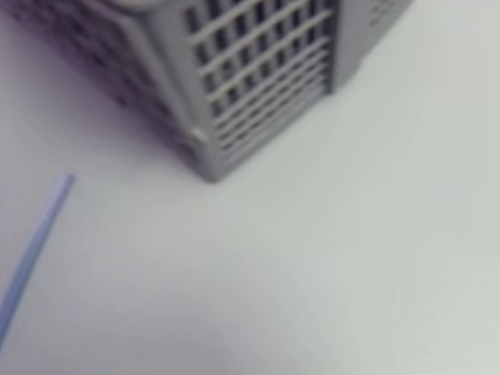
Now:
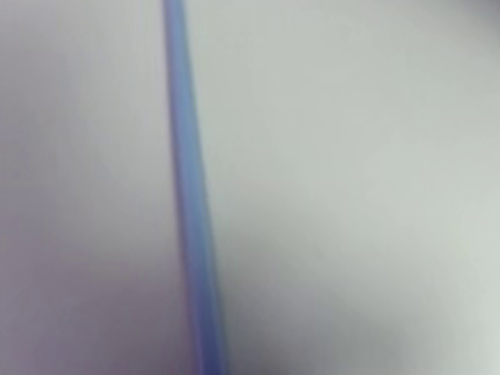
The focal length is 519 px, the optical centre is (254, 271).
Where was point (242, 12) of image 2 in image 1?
[4, 185]
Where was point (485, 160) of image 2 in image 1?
[115, 243]
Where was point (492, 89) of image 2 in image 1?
[121, 202]
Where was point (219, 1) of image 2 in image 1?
out of view
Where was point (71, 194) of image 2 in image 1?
out of view
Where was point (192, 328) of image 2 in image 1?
out of view
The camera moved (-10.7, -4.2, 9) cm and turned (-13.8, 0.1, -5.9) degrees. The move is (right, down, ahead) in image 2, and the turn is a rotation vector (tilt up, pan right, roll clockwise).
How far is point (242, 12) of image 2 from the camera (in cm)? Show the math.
Match in image 1: (4, 185)
Lens distortion: too large to triangulate
Depth ≈ 11.3 cm
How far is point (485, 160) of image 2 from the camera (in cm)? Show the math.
Match in image 1: (115, 243)
Lens distortion: too large to triangulate
Depth ≈ 10.9 cm
